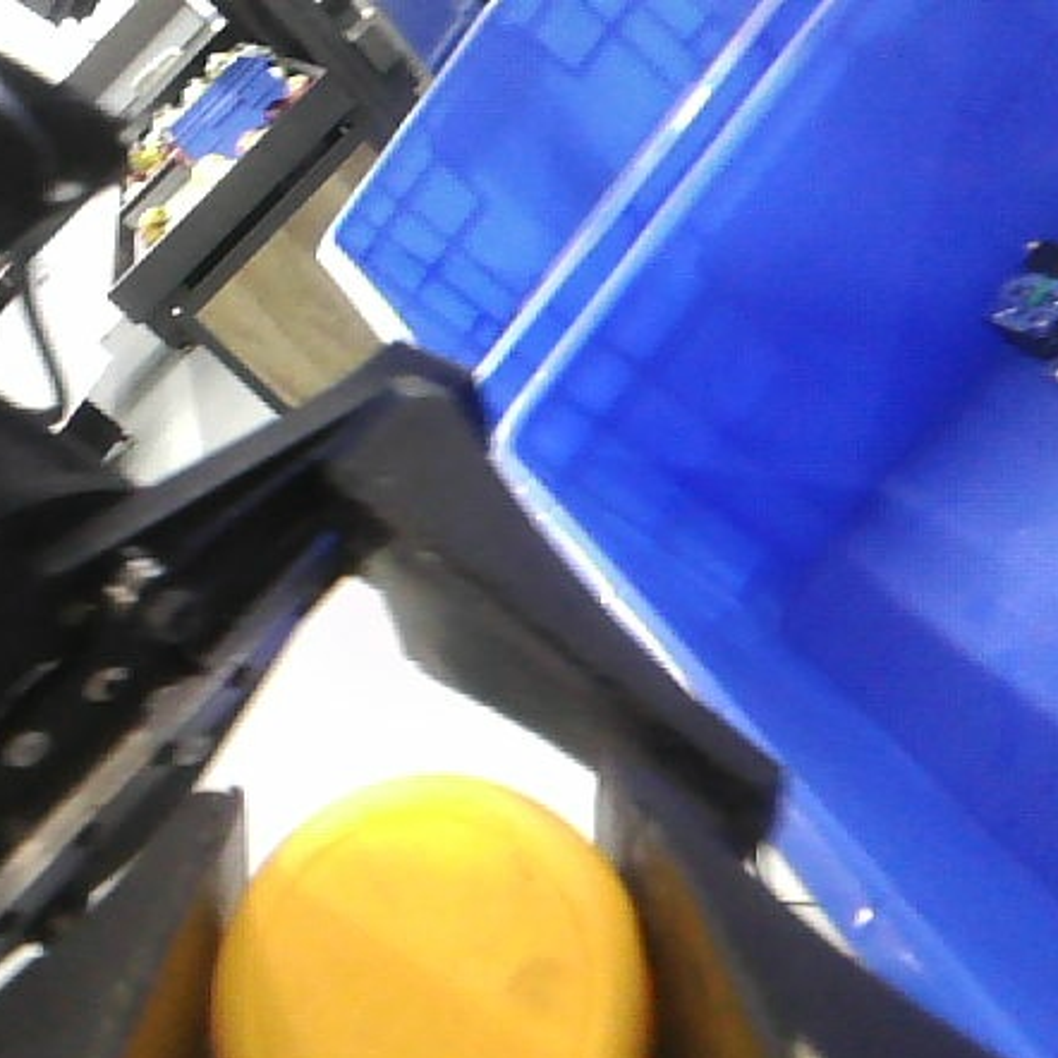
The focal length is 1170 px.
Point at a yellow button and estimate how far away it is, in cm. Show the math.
Pixel: (432, 970)
Edge pixels: (219, 963), (645, 963)
Size in the image = 645 - 219 = 426 px
Actual size ≈ 3.3 cm
Distance from the camera = focal length * actual size / size in the image = 1170 * 3.3 / 426 = 9.1 cm
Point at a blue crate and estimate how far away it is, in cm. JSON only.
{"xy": [776, 432], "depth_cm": 48.9}
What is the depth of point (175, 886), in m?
0.093
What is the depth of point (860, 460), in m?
0.501
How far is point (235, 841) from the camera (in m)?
0.107
